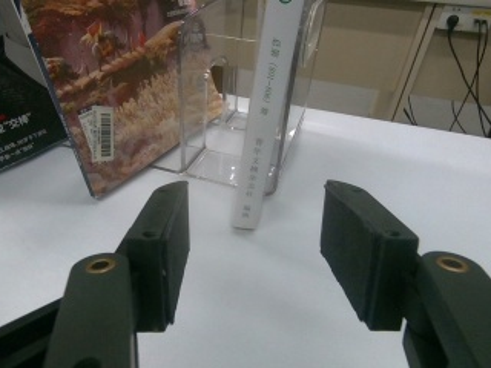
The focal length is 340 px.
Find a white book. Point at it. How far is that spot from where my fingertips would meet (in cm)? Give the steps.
Where the fingertips would meet: at (253, 204), depth ≈ 11.2 cm
White book: at (283, 16), depth ≈ 15.2 cm
Forward = object depth - fingertip depth = 15.2 - 11.2 = 4.0 cm
Right of the fingertips ≈ 1.7 cm
Down from the fingertips ≈ -8.4 cm
Straight-line distance = sqrt(forward^2 + right^2 + down^2) = sqrt(4.0^2 + 1.7^2 + (-8.4)^2) = 9.5 cm
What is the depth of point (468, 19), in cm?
122.4
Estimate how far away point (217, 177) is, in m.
0.287
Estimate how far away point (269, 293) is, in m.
0.197
